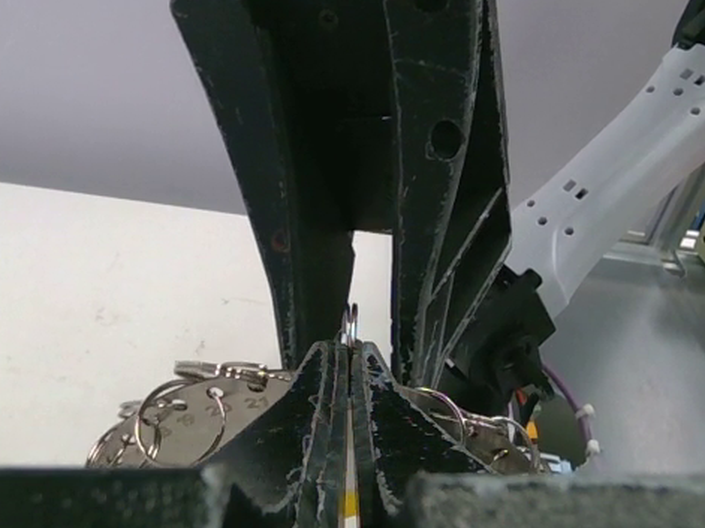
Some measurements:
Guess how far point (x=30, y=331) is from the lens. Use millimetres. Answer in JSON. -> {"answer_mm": 522}
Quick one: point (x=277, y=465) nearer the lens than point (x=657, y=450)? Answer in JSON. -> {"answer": true}
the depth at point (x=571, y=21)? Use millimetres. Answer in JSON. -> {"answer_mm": 615}
